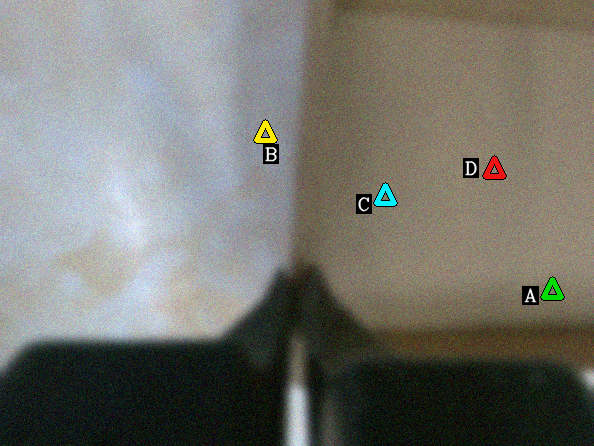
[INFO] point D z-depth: 16 cm
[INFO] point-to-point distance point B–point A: 15 cm
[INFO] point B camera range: 16 cm
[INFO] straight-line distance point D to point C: 4 cm
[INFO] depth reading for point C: 16 cm
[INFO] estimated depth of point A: 18 cm
